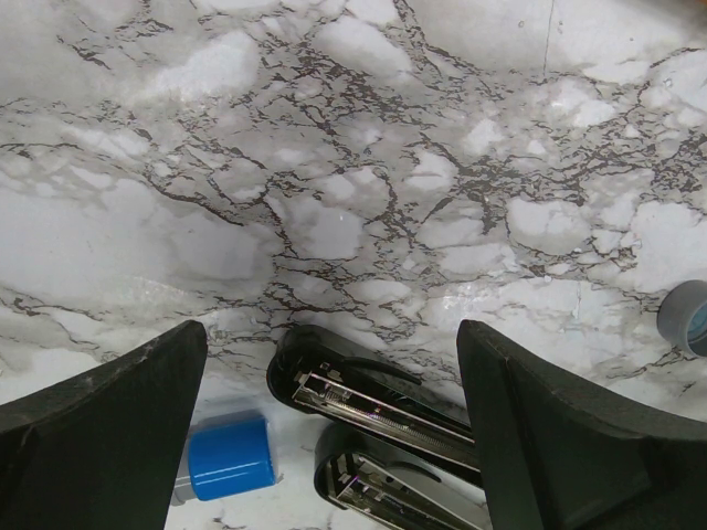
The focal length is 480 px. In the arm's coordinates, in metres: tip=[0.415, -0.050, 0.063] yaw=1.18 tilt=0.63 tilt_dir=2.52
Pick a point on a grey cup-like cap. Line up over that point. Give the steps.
Grey cup-like cap: at (702, 311)
Spot straight below the gripper: (318, 287)
Gap right in the image ~ 0.180 m
Gap up in the image ~ -0.020 m
Image right, in the arm's axes = (cos(yaw), sin(yaw)) = (cos(1.18), sin(1.18)) = (0.381, 0.925)
Image up, in the arm's axes = (-sin(yaw), cos(yaw)) = (-0.925, 0.381)
Move = gap right * image right + gap up * image up = 0.180 * (0.381, 0.925) + (-0.020) * (-0.925, 0.381) = (0.087, 0.159) m
Goal = tip + move = (0.415, -0.050) + (0.087, 0.159) = (0.502, 0.109) m
Length of the move = sqrt(0.087**2 + 0.159**2) = 0.181 m
Lined up to begin with (within 0.02 m)? 0.181 >= 0.02, so no
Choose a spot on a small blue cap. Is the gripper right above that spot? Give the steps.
Small blue cap: at (230, 453)
Spot straight below the gripper: (318, 287)
Gap right in the image ~ -0.038 m
Gap up in the image ~ -0.061 m
Image right, in the arm's axes = (cos(yaw), sin(yaw)) = (cos(1.18), sin(1.18)) = (0.381, 0.925)
Image up, in the arm's axes = (-sin(yaw), cos(yaw)) = (-0.925, 0.381)
Move = gap right * image right + gap up * image up = -0.038 * (0.381, 0.925) + (-0.061) * (-0.925, 0.381) = (0.042, -0.058) m
Goal = tip + move = (0.415, -0.050) + (0.042, -0.058) = (0.457, -0.108) m
Length of the move = sqrt(0.042**2 + (-0.058)**2) = 0.072 m
Lined up (within 0.02 m)? 0.072 >= 0.02, so no
